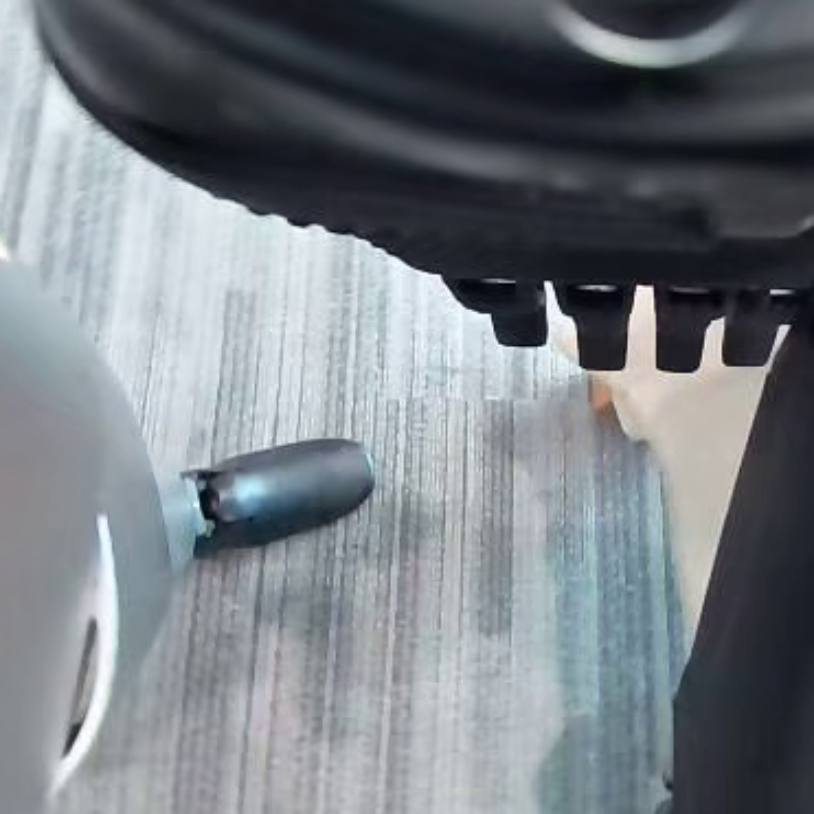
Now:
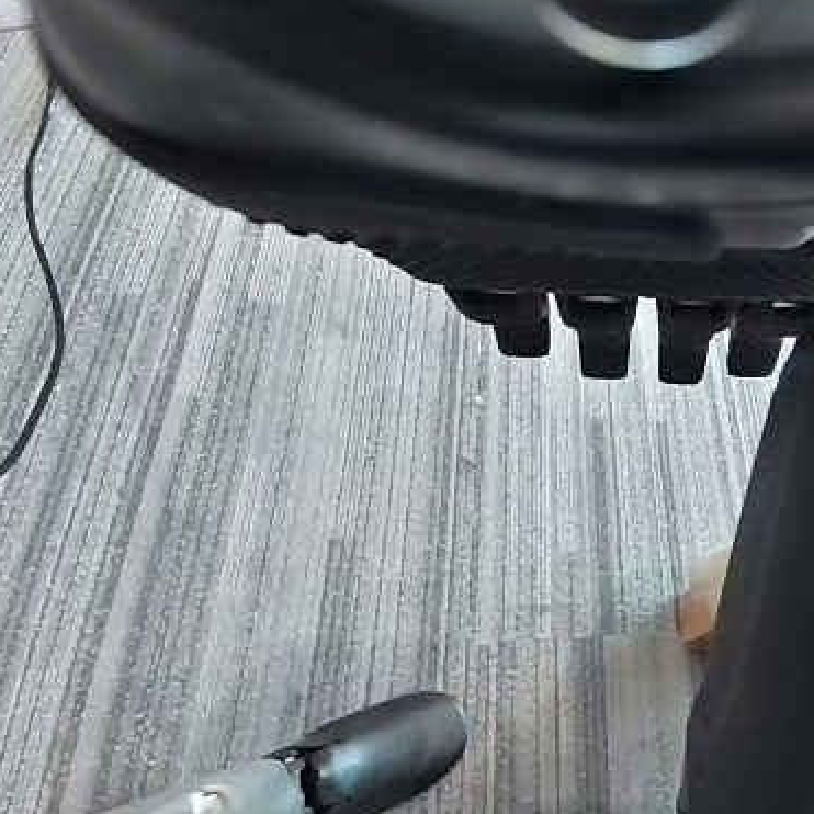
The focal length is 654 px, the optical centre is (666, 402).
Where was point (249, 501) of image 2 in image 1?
[137, 246]
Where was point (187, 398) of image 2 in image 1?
[59, 130]
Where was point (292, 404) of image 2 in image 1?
hidden
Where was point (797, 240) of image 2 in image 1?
on the gripper
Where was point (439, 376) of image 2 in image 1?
hidden
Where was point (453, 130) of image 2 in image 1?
on the gripper
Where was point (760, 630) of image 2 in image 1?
on the gripper
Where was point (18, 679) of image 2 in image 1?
out of view
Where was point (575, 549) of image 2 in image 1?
hidden
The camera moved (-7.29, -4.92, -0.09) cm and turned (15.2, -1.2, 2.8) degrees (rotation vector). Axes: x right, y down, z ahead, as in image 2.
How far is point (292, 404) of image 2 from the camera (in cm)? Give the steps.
Match in image 1: hidden, so can't triangulate
Estimated depth ≈ 62.3 cm
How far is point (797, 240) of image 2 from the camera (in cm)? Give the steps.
Match in image 1: it moves with the camera, so can't triangulate
Estimated depth ≈ 6.2 cm
